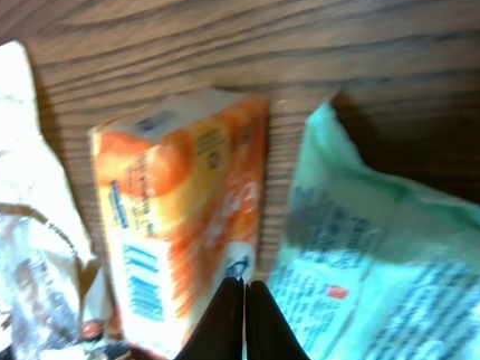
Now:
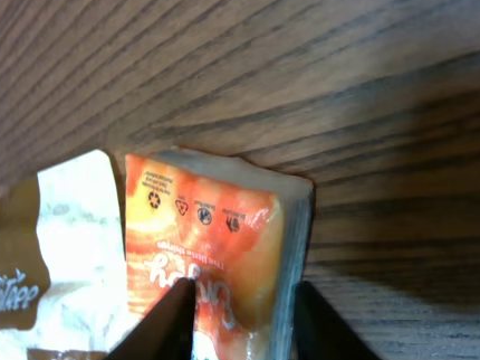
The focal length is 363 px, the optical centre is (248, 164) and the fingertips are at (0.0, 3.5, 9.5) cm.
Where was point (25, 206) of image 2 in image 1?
out of view
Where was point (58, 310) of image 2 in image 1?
out of view
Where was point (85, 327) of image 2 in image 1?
[13, 185]
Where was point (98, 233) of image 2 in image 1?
[18, 111]
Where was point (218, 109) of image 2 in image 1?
[101, 10]
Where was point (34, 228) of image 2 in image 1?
out of view
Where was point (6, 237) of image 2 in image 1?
out of view
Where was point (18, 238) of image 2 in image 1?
out of view
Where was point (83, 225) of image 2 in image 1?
[6, 104]
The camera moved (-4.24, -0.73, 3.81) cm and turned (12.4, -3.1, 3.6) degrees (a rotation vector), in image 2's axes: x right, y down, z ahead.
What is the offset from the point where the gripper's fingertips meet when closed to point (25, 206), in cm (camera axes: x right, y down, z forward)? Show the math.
Match in image 1: out of view, so can't triangulate
Depth ≈ 16.1 cm
Right of the camera = (x - centre x) * depth / focal length = (25 - 248) * 16.1 / 363 = -9.9 cm
Down from the camera = (y - centre y) * depth / focal length = (206 - 164) * 16.1 / 363 = 1.9 cm
Offset = (right, down, depth) - fingertips = (-9.9, 1.9, 16.1) - (0.0, 3.5, 9.5) = (-9.9, -1.6, 6.6) cm
Would closing now pinch that exact spot? no
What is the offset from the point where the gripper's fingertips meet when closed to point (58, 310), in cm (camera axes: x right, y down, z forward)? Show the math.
Match in image 1: out of view, so can't triangulate
Depth ≈ 14.1 cm
Right of the camera = (x - centre x) * depth / focal length = (58 - 248) * 14.1 / 363 = -7.4 cm
Down from the camera = (y - centre y) * depth / focal length = (310 - 164) * 14.1 / 363 = 5.7 cm
Offset = (right, down, depth) - fingertips = (-7.4, 5.7, 14.1) - (0.0, 3.5, 9.5) = (-7.4, 2.2, 4.6) cm
Would closing now pinch that exact spot? no
